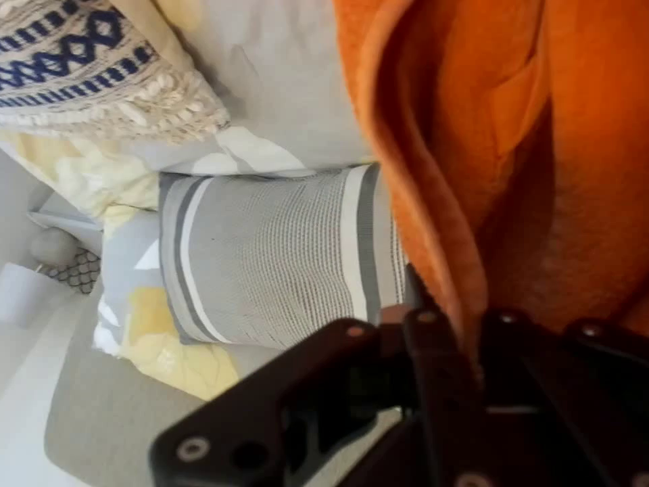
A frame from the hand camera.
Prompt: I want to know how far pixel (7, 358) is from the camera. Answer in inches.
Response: The depth is 61.1 inches.

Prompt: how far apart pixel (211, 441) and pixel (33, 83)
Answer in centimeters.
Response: ~64.5 centimeters

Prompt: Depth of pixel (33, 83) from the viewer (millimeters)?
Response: 599 millimeters, roughly.

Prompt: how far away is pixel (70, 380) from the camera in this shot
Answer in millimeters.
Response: 1344 millimeters.

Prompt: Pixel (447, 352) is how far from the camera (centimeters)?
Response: Close to 10.5 centimeters.

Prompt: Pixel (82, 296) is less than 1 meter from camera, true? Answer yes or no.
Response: no

